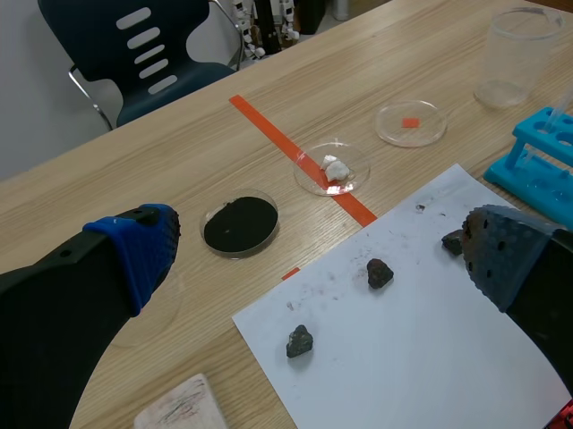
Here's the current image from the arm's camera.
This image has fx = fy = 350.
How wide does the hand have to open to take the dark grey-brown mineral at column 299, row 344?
0.8in

